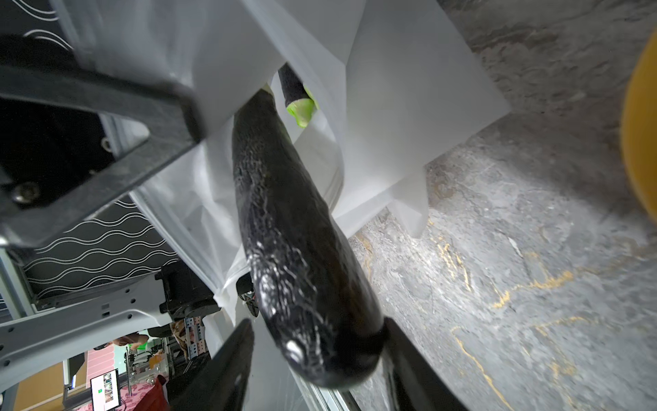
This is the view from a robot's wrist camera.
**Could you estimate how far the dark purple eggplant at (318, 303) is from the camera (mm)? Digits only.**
70

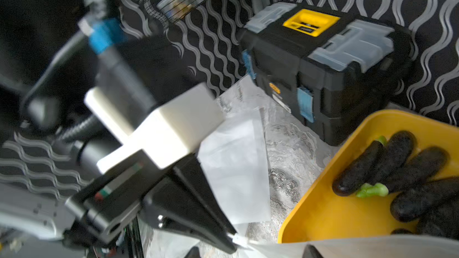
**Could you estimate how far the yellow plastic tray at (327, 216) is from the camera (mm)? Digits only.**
373

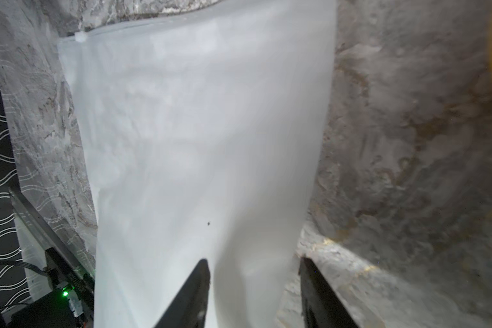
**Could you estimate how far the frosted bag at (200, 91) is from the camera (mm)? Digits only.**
124

